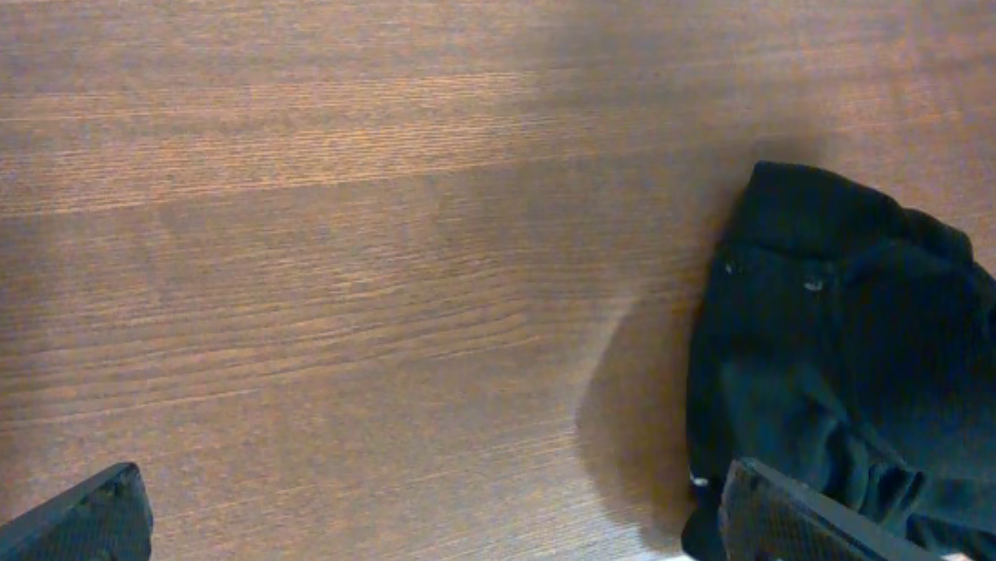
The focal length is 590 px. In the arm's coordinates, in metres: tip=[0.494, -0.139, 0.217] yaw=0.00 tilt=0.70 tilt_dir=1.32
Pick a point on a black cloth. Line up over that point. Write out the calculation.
Black cloth: pixel (858, 337)
Where the gripper would land: (350, 436)
Error right in the image ≈ 0.265 m
Error up in the image ≈ 0.053 m
Image right, in the arm's axes = (cos(yaw), sin(yaw)) = (cos(0.00), sin(0.00)) = (1.000, 0.000)
Image up, in the arm's axes = (-sin(yaw), cos(yaw)) = (0.000, 1.000)
Move = error right × image right + error up × image up = 0.265 × (1.000, 0.000) + 0.053 × (0.000, 1.000) = (0.265, 0.053) m
Goal = tip + move = (0.494, -0.139) + (0.265, 0.053) = (0.759, -0.086) m
Length of the move = √(0.265² + 0.053²) = 0.270 m
Lined up already (within 0.02 m)? 0.270 ≥ 0.02, so no
